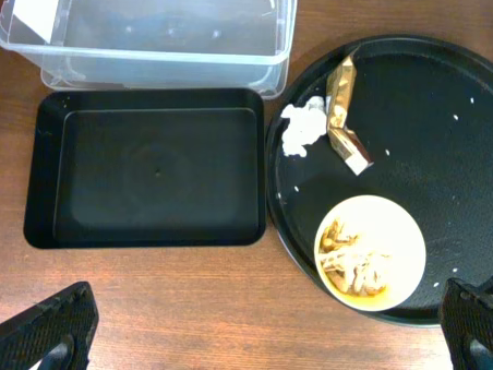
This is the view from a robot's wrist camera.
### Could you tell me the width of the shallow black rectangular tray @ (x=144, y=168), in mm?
Around 193 mm, I'd say.

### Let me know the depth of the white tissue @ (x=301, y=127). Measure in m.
Looks like 0.436 m.

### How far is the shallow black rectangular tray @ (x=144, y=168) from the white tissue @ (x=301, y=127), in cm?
They're about 20.3 cm apart.

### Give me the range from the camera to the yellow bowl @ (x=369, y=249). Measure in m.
0.414 m from the camera.

